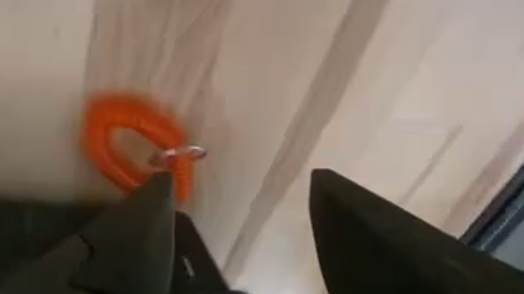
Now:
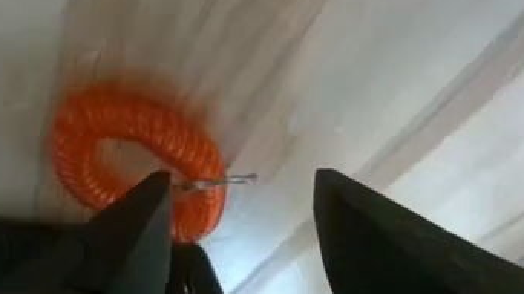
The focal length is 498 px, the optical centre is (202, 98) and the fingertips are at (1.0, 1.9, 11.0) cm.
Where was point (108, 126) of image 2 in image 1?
[114, 120]
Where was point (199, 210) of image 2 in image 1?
[178, 172]
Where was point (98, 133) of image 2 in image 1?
[109, 126]
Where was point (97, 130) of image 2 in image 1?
[108, 124]
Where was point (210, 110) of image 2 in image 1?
[173, 108]
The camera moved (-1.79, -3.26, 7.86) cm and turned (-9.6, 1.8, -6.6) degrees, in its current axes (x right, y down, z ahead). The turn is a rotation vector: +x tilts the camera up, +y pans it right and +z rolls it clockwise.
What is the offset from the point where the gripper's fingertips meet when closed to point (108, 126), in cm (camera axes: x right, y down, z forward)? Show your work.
In image 1: (114, 120)
Lens distortion: small
Without the rotation = (114, 120) rotated by (9.6, -1.8, 6.6) degrees = (100, 25)
Shift in y = 25 - 126 = -101 px
Pixels from centre = 25 - 98 = -73 px
Depth = (focal length * move down - pixels from centre * move ahead) / shift = (498 * (-3.26) - (-73) * 7.86) / (-101) = (-1623.48 - (-573.78)) / (-101) = -1049.7 / (-101) = 10.4 cm
Right of the camera = (x - centre x) * depth / focal length = (108 - 202) * 10.4 / 498 = -2.0 cm
Down from the camera = (y - centre y) * depth / focal length = (126 - 98) * 10.4 / 498 = 0.6 cm
Offset = (right, down, depth) - fingertips = (-2.0, 0.6, 10.4) - (1.0, 1.9, 11.0) = (-3.0, -1.3, -0.6) cm
Between the fingers? maybe
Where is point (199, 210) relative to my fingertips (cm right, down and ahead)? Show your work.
In image 1: (178, 172)
Lens distortion: small
Without the rotation = (178, 172) rotated by (9.6, -1.8, 6.6) degrees = (159, 84)
Shift in y = 84 - 210 = -126 px
Pixels from centre = 84 - 98 = -14 px
Depth = (focal length * move down - pixels from centre * move ahead) / shift = (498 * (-3.26) - (-14) * 7.86) / (-126) = (-1623.48 - (-110.04)) / (-126) = -1513.44 / (-126) = 12.0 cm
Right of the camera = (x - centre x) * depth / focal length = (199 - 202) * 12.0 / 498 = -0.1 cm
Down from the camera = (y - centre y) * depth / focal length = (210 - 98) * 12.0 / 498 = 2.7 cm
Offset = (right, down, depth) - fingertips = (-0.1, 2.7, 12.0) - (1.0, 1.9, 11.0) = (-1.1, 0.8, 1.0) cm
Between the fingers? maybe
